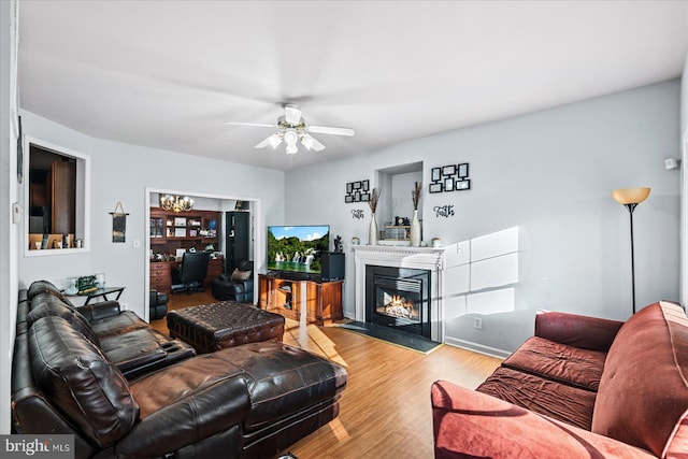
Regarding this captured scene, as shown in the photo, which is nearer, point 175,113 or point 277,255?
point 175,113

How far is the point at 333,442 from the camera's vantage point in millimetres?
2023

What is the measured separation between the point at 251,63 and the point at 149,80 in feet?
2.94

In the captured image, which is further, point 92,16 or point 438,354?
point 438,354

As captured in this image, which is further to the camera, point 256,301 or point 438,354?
point 256,301

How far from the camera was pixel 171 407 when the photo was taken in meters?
1.42

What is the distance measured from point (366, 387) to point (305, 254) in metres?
2.71

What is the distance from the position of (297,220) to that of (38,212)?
11.3 ft

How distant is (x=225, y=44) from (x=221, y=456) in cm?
232

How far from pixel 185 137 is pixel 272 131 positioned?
1148 millimetres

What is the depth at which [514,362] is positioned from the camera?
2.17m

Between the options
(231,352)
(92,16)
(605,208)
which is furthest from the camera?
(605,208)

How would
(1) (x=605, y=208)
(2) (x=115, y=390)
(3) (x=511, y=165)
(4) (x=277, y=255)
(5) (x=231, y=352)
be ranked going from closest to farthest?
1. (2) (x=115, y=390)
2. (5) (x=231, y=352)
3. (1) (x=605, y=208)
4. (3) (x=511, y=165)
5. (4) (x=277, y=255)

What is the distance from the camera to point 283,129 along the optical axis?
3021 millimetres

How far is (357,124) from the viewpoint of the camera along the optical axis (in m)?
3.54

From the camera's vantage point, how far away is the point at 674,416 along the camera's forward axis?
949 mm

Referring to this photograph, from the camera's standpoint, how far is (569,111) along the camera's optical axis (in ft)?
9.76

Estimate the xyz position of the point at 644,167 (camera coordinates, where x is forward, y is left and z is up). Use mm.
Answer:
(2623, -2473, 513)

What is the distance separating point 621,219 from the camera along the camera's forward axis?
271cm

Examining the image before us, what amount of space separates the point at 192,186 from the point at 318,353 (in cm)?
324

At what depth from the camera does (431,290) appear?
389cm

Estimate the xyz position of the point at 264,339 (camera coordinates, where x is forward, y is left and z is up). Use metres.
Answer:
(3.22, 0.80, -1.11)

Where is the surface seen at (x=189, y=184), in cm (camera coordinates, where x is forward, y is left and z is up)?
(493, 239, 70)
